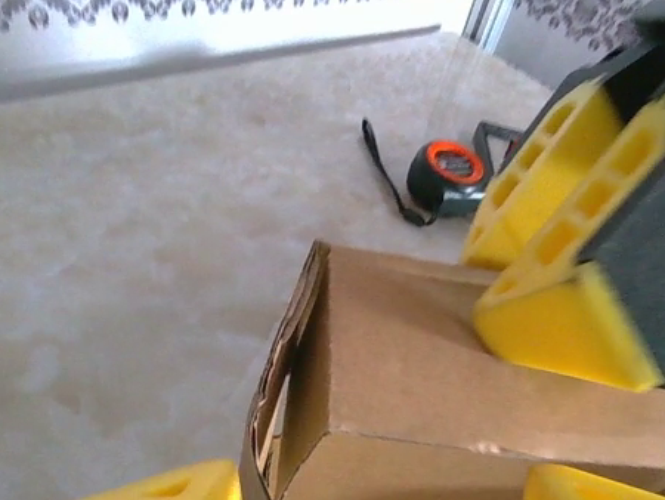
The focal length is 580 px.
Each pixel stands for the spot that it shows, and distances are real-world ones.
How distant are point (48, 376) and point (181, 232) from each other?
0.117m

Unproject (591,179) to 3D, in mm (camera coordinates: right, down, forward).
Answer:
(54, -15, 119)

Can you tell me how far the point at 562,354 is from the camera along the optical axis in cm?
12.0

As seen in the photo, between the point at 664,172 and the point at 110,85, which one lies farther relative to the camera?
the point at 110,85

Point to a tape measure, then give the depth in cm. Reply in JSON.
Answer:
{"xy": [447, 169], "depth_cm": 41.0}

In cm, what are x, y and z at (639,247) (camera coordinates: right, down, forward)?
(5.6, 0.0, 10.2)

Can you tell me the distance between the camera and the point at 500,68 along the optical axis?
0.675 metres

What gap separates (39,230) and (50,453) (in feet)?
0.461

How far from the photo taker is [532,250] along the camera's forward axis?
0.414 feet

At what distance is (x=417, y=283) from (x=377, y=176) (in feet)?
1.027

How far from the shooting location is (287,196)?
16.09 inches

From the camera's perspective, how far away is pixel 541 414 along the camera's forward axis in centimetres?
12.8

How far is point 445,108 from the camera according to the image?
22.25 inches

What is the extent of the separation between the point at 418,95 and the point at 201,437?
41.4 centimetres

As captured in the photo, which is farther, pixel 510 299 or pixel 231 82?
pixel 231 82

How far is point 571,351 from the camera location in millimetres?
118

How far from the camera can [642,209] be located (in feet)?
0.325
